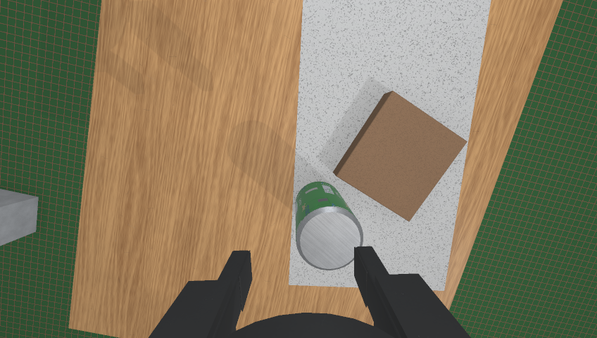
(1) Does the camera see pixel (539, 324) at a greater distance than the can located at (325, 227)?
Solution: yes
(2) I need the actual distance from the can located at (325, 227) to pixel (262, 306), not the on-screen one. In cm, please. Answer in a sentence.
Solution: The segment joining the can located at (325, 227) and pixel (262, 306) has a length of 23.0 centimeters.
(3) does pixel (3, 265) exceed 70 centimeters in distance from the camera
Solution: yes
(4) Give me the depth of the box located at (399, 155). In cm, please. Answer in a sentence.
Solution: From the lens, the box located at (399, 155) is about 31.7 centimeters away.
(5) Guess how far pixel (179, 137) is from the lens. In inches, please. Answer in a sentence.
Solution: The range from the camera to pixel (179, 137) is 13.4 inches.
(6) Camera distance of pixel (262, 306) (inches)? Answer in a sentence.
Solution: From the viewpoint of this photo, pixel (262, 306) is 15.1 inches away.
